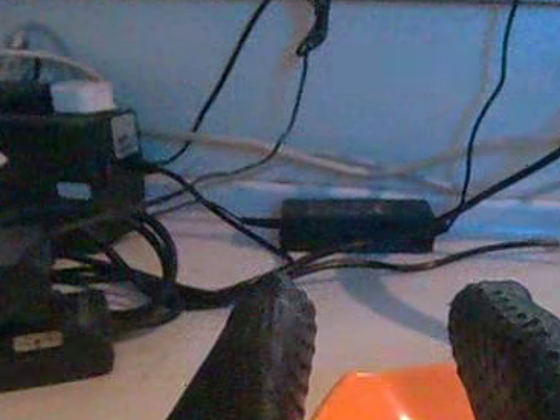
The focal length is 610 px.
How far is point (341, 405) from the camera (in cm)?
21.5
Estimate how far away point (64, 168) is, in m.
0.484
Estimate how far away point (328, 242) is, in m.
0.512
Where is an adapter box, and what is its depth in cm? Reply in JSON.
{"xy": [354, 222], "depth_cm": 51.0}
